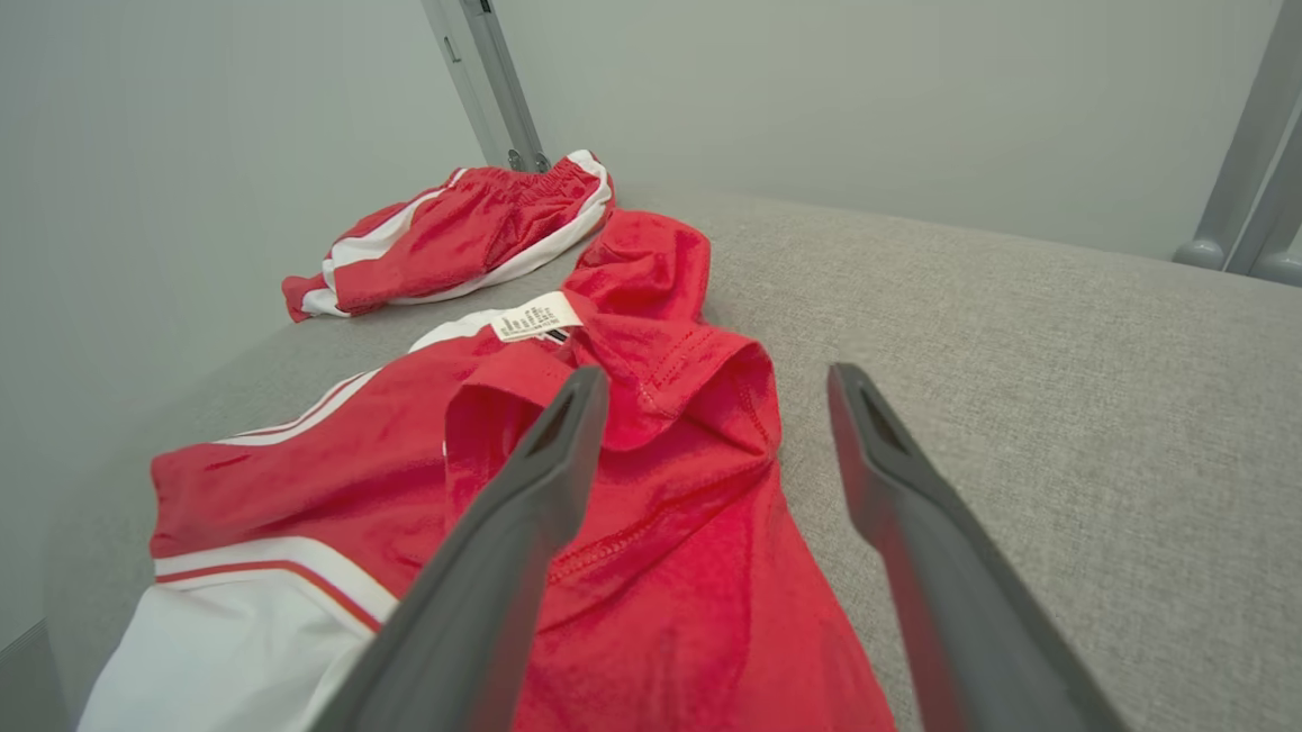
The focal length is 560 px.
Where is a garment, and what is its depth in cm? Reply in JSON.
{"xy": [453, 241], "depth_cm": 37.1}
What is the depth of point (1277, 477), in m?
0.188
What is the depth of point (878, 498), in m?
0.083
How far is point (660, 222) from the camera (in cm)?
27.6
